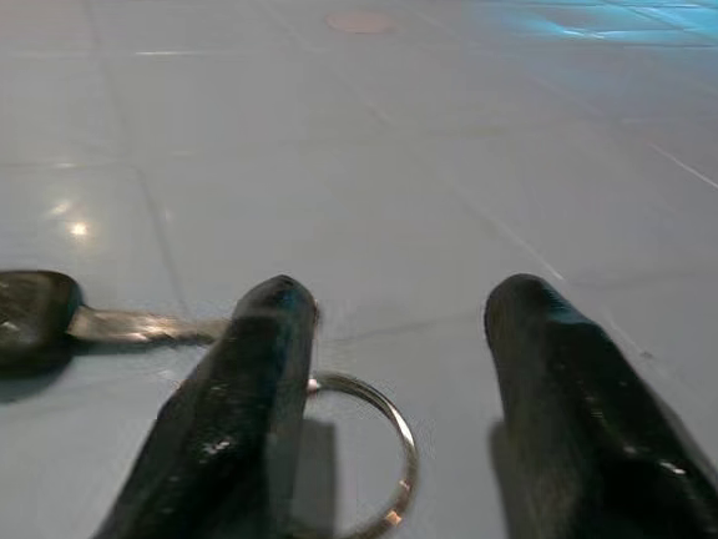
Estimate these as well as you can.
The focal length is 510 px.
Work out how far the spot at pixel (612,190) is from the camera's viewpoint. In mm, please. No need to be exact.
It's roughly 229 mm from the lens.
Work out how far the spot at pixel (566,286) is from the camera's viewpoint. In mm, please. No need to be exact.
It's roughly 175 mm from the lens.
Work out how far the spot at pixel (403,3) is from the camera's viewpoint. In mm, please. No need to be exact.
It's roughly 429 mm from the lens.
